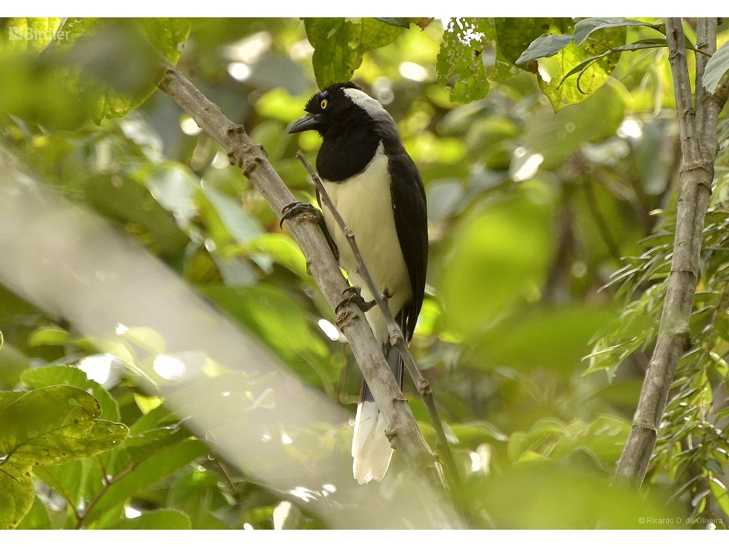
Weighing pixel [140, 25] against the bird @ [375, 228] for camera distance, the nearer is pixel [140, 25].
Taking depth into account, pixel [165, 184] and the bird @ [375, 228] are 0.169 m apart.
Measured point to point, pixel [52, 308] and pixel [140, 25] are 0.286 m apart.
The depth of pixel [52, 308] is 0.892 m.
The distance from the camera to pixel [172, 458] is 0.712 m.
